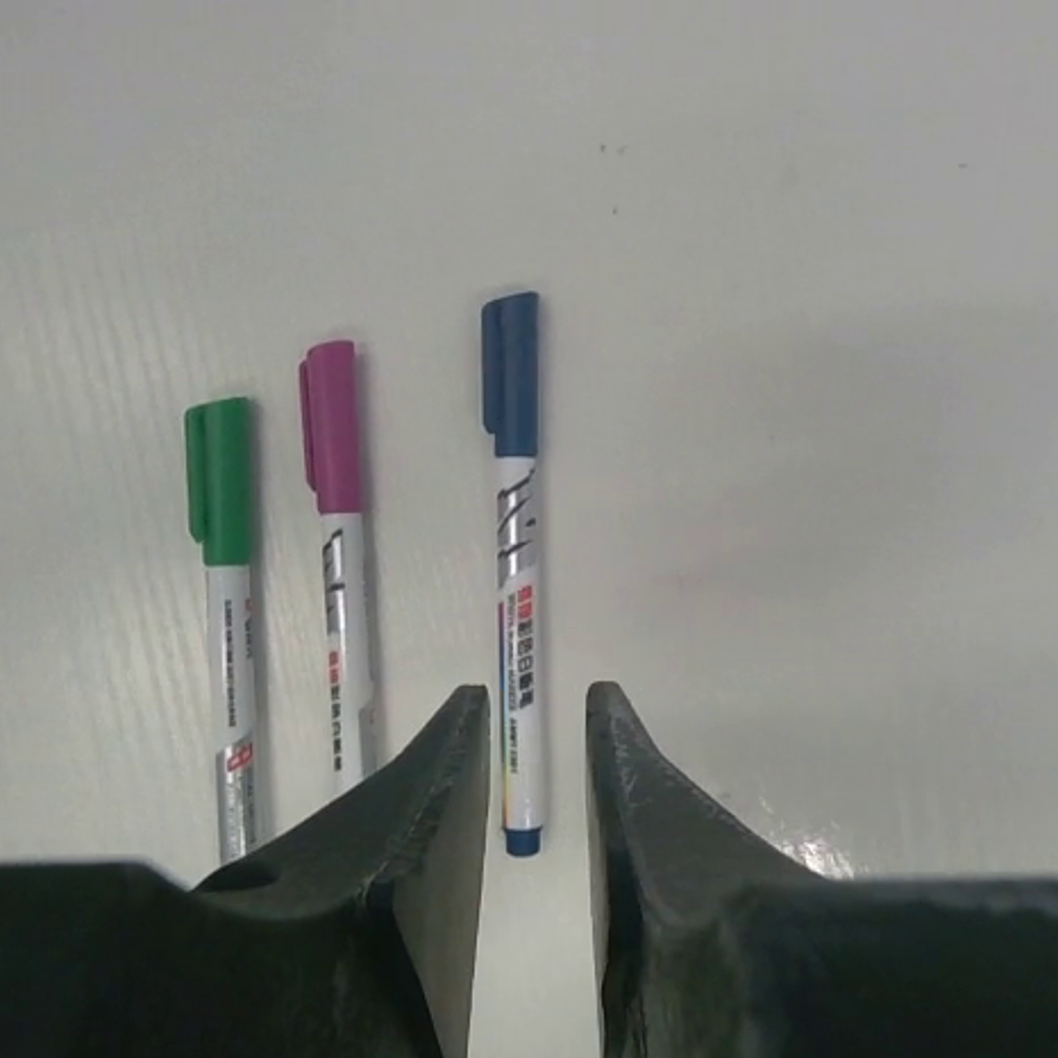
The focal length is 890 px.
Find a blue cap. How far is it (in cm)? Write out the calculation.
Pixel: (509, 318)
Edges: (509, 296), (509, 455)
Size in pixels = 455 − 296 = 159 px
Physical size ≈ 3.9 cm
Depth = focal length × physical size / size in pixels = 890 × 3.9 / 159 = 21.8 cm
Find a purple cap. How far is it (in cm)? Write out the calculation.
Pixel: (328, 373)
Edges: (326, 344), (334, 512)
Size in pixels = √((334 − 326)² + (512 − 344)²) = 168 px
Physical size ≈ 4.1 cm
Depth = focal length × physical size / size in pixels = 890 × 4.1 / 168 = 21.7 cm
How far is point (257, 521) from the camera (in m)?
0.223
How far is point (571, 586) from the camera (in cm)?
23.0
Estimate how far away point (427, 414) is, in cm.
22.6
